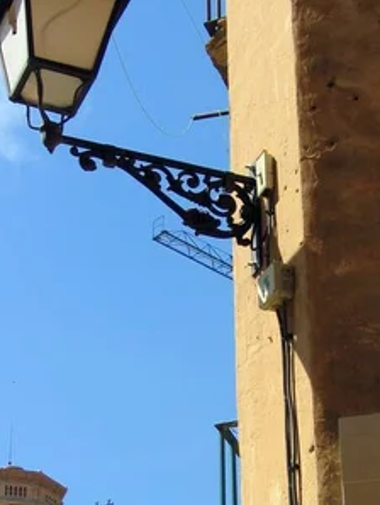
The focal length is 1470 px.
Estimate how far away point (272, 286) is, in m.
5.77
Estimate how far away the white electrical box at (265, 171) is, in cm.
607.8
